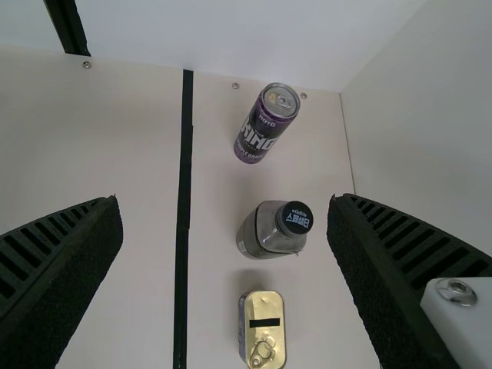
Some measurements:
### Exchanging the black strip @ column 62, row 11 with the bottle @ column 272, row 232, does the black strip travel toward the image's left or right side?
right

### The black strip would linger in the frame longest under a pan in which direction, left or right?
left

